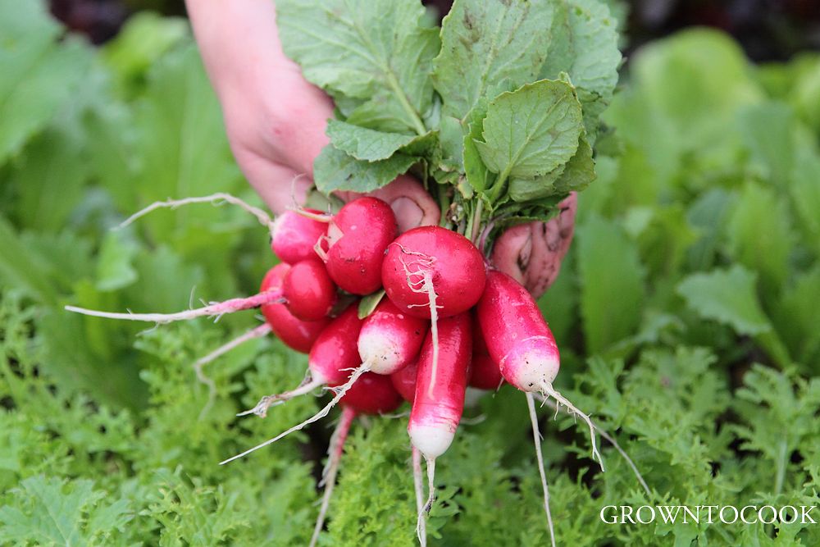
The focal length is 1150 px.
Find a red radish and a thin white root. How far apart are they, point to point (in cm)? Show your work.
Red radish: pixel (434, 277), depth: about 37.7 cm
Thin white root: pixel (190, 313), depth: about 41.2 cm
Offset in the image plane: about 8.8 cm
Depth offset = 41.2 - 37.7 = 3.5 cm
Distance = sqrt(offset in the image plane^2 + depth offset^2) = sqrt(8.8^2 + 3.5^2) = 9.5 cm
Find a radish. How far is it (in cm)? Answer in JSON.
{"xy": [347, 359], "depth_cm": 40.8}
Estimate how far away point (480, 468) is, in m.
0.453
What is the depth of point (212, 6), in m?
0.464
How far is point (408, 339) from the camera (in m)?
0.392
